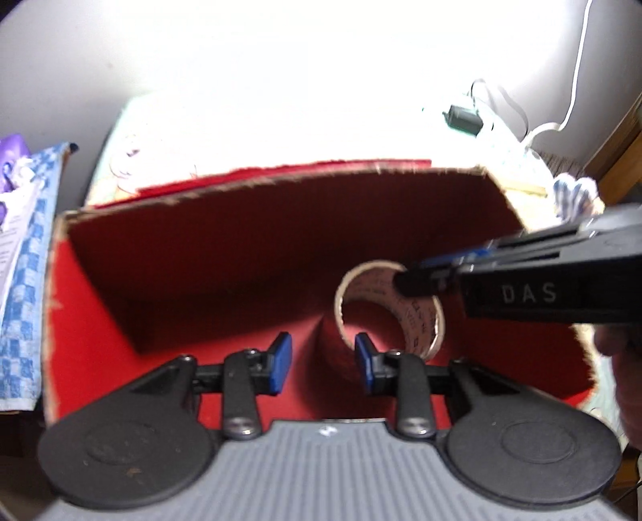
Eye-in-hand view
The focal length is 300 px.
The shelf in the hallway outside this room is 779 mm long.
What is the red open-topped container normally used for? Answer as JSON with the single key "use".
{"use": "storing or carrying things"}
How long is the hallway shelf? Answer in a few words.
779 mm
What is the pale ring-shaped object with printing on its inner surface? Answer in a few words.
A roll of tape
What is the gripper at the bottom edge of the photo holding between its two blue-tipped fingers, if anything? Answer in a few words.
Nothing, its fingers are apart
Give me the direct distance from the big red box at (100, 333) to the point at (395, 364).
Around 17.5 centimeters.
